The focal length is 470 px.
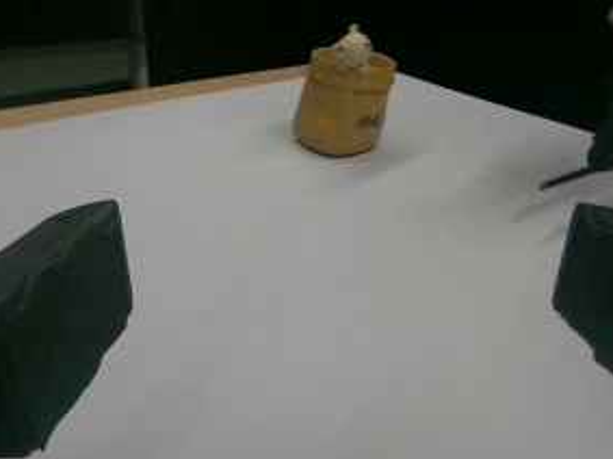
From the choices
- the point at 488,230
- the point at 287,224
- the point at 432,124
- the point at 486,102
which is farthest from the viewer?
the point at 486,102

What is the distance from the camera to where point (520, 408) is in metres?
0.21

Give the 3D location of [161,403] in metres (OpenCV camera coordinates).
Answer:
(-0.059, 0.071, 0.189)

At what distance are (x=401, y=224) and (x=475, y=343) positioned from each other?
0.384 ft

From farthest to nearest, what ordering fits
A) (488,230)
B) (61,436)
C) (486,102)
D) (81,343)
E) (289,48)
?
1. (289,48)
2. (486,102)
3. (488,230)
4. (61,436)
5. (81,343)

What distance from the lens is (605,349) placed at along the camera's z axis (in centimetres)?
8.1

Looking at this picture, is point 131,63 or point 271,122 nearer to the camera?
point 271,122

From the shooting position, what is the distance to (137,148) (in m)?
0.39

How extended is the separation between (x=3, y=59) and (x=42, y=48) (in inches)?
5.53

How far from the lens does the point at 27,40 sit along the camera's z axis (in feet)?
5.77

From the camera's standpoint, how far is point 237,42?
2451mm

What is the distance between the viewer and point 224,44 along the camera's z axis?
2.40 m

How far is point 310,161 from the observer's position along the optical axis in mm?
412

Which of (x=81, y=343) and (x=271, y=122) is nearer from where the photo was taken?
(x=81, y=343)

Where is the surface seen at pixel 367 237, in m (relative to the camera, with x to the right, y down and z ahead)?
(0.041, 0.005, 0.317)

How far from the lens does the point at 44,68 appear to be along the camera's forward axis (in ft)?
5.45

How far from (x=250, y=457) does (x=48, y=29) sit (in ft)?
6.78

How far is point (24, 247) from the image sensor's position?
7.2 cm

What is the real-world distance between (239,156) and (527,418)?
28.9 centimetres

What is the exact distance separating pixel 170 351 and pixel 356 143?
26.4 centimetres

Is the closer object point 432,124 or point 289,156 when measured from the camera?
point 289,156

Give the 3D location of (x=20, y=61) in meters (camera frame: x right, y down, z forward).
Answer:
(-0.959, -0.563, 1.587)

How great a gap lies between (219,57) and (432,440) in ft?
8.14
